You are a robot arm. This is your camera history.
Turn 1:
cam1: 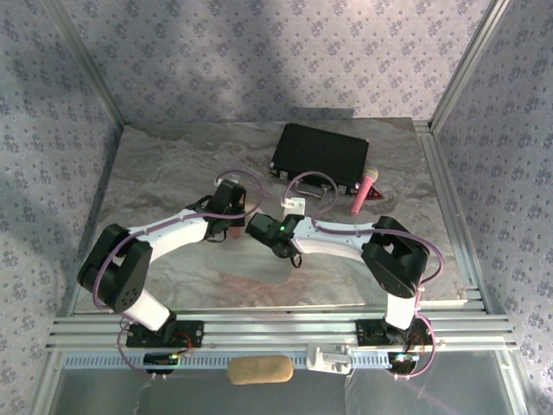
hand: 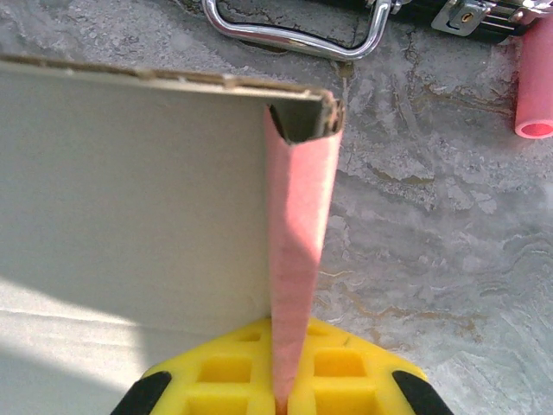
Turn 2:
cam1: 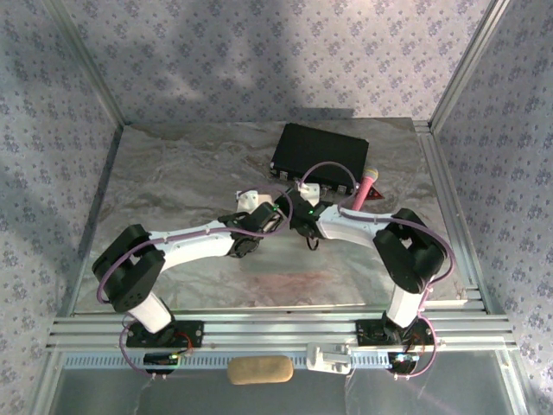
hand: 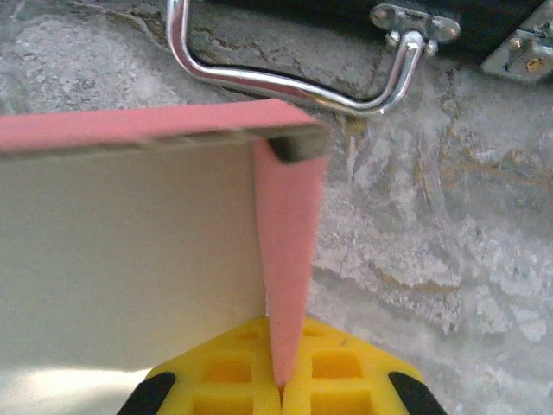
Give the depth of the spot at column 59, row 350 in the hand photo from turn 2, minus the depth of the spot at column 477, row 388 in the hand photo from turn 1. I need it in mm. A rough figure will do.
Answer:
-33 millimeters.
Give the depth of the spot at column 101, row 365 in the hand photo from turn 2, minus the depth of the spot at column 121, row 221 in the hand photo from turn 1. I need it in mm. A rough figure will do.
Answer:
40 millimeters.
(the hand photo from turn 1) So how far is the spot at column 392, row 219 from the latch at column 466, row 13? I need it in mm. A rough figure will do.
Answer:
About 127 millimeters.
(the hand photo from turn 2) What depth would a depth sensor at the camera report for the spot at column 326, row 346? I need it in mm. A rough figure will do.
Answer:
About 74 millimeters.
